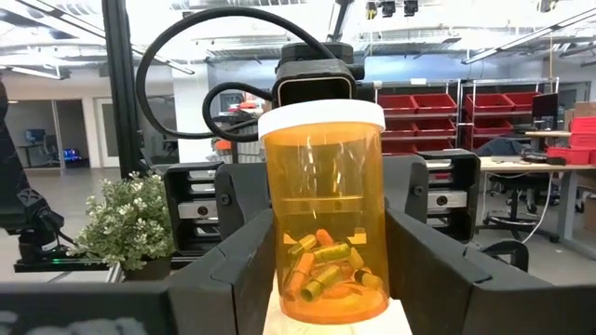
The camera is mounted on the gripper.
What is the distance between pixel 98,60 and pixel 328,52, measured point to point (m)? Digits only. Answer: 5.73
Which is closer to where the photo was taken from, pixel 57,196 or pixel 547,143? Answer: pixel 547,143
Which is closest to the camera between pixel 196,57 and pixel 328,52? Answer: pixel 328,52
How far does the camera sit from pixel 534,198 (m)? Digits only. Answer: 2.98
In three-dimensional space, how far apart are pixel 534,198 and pixel 547,143 (m)? Digits only. Answer: 0.68
Work out how far pixel 121,144 is from the camera's viewpoint. [m] Digits only. Answer: 0.60
